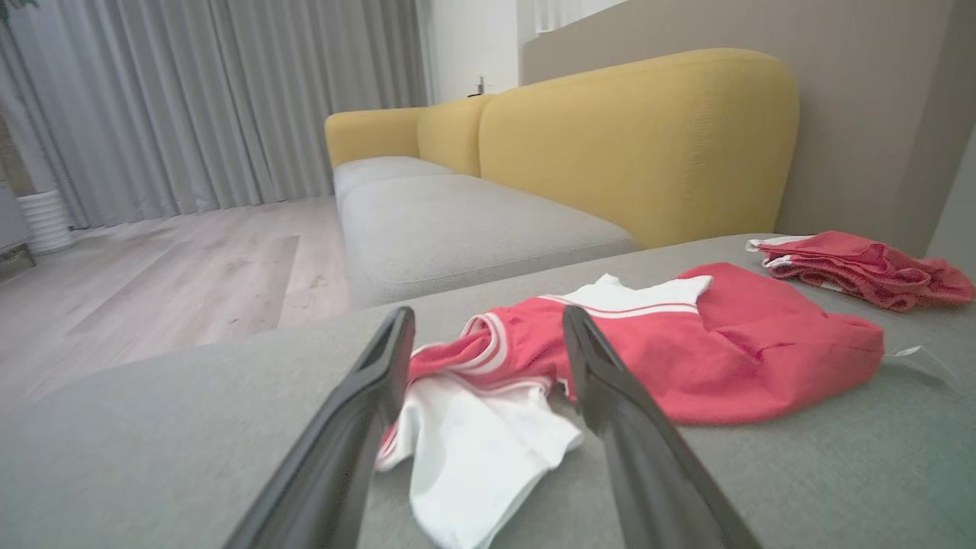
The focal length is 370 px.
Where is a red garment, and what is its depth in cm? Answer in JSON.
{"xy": [736, 353], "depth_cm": 25.5}
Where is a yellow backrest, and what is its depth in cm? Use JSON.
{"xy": [649, 142], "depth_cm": 76.1}
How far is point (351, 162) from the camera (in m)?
2.46
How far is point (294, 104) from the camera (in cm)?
314.4
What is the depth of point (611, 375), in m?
0.08
